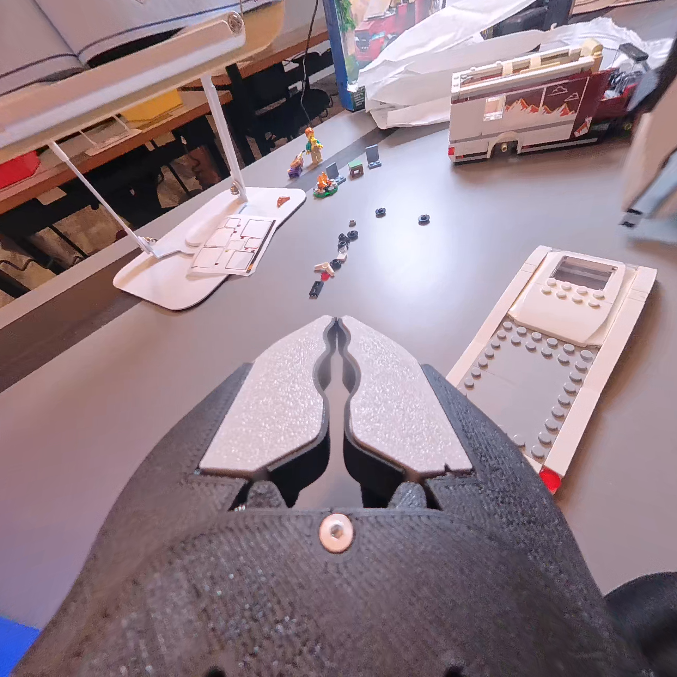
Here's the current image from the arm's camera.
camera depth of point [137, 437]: 20.0 centimetres
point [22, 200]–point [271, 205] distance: 129.8 centimetres
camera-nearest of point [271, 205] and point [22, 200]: point [271, 205]
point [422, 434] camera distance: 7.2 centimetres
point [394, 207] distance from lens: 30.2 centimetres
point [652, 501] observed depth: 11.7 centimetres
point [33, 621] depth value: 14.4 centimetres
